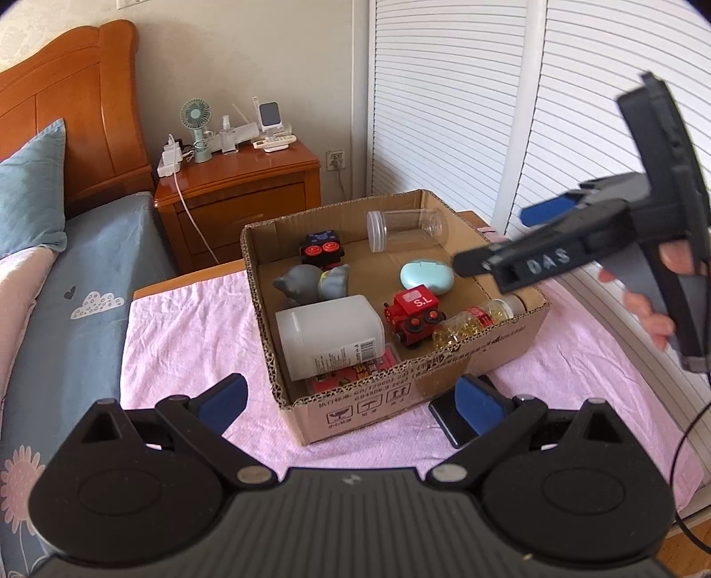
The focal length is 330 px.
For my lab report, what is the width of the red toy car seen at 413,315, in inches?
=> about 2.1 in
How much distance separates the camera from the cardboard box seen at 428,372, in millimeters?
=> about 240 mm
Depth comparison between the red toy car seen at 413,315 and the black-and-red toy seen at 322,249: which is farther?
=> the black-and-red toy
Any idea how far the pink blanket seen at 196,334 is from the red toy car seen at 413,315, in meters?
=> about 0.236 m
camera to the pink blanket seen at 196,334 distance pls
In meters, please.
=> about 0.342 m
